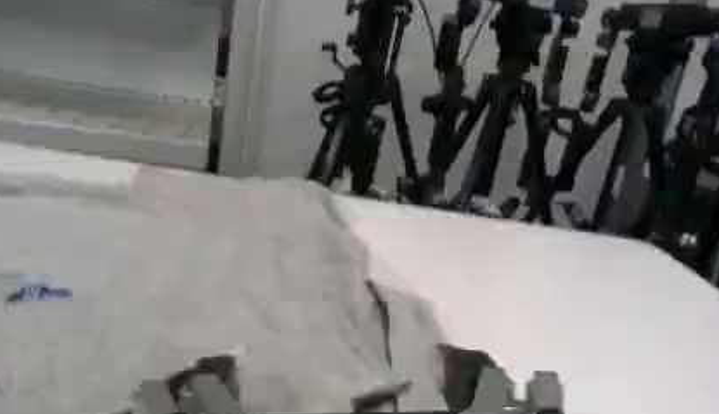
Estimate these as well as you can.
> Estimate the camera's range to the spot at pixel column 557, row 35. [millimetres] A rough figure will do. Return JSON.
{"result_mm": 1195}
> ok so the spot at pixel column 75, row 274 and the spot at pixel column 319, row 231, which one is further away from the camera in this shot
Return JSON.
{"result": "spot at pixel column 319, row 231"}
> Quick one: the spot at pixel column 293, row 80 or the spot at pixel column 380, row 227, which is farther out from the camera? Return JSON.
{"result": "spot at pixel column 293, row 80"}
